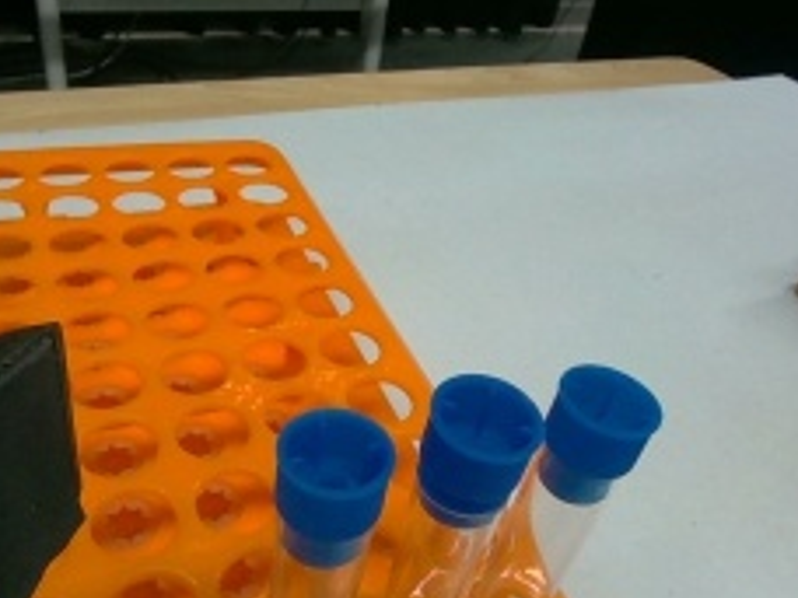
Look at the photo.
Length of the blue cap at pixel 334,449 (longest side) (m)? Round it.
0.02

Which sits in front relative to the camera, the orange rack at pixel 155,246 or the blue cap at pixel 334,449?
blue cap

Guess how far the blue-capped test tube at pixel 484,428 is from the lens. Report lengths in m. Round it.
0.11

